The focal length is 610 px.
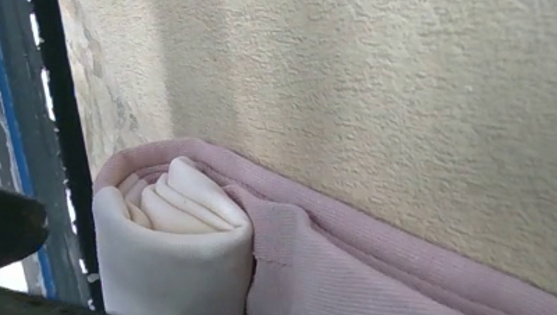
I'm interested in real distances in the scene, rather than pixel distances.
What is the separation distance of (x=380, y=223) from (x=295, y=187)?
1.9cm

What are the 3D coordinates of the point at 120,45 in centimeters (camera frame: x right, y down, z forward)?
(-4.2, -2.9, 15.7)

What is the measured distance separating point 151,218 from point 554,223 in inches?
2.82

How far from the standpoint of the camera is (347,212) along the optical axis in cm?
9.6

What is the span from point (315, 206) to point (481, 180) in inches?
1.24

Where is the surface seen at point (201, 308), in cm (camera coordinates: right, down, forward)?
(-1.5, 2.8, 11.1)

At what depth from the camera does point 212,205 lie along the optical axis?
0.12 meters

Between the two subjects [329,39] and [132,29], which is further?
[132,29]

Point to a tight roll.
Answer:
(176, 252)

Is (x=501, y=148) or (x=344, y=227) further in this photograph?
(x=344, y=227)

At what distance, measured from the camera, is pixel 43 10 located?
0.676 ft

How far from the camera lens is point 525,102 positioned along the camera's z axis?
0.230 feet

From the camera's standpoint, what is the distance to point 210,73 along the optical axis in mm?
123

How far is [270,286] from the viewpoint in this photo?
10.9 centimetres

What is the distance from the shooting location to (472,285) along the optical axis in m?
0.08

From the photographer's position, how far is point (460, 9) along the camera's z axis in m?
0.07

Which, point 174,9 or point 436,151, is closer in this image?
point 436,151

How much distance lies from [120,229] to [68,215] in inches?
5.15
